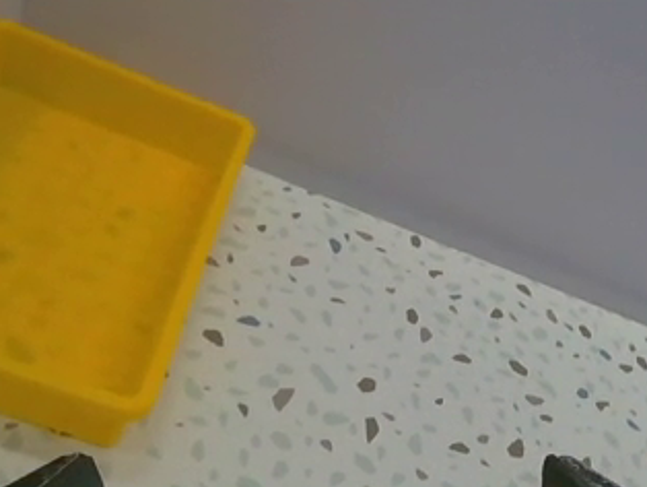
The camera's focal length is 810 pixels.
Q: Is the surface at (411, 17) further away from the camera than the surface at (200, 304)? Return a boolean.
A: True
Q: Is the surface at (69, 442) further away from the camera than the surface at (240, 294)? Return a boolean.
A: False
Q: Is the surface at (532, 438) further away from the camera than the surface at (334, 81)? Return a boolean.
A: False
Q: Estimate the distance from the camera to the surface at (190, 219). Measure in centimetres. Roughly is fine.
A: 72
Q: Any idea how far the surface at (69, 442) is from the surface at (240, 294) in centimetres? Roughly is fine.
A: 21
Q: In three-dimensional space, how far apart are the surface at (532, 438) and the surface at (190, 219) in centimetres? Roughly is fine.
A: 36
